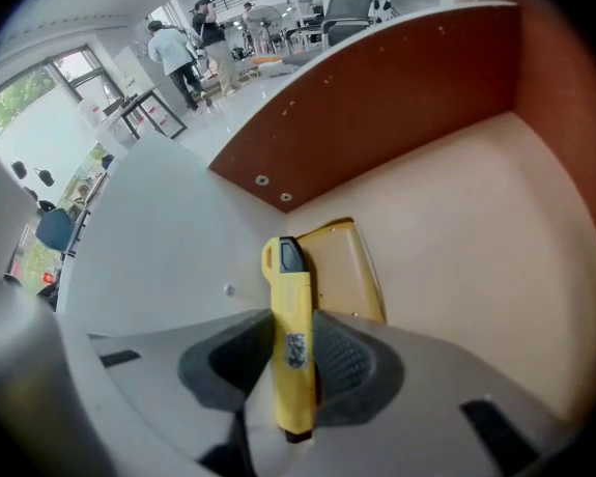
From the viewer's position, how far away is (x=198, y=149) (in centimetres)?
123.4

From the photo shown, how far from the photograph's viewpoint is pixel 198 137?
1.375 metres

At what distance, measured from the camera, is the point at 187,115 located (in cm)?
204.0

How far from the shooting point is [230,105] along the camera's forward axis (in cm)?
161.0

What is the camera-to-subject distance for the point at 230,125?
1.283 meters

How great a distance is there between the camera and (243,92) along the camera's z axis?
5.836ft

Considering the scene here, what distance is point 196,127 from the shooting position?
61.65 inches
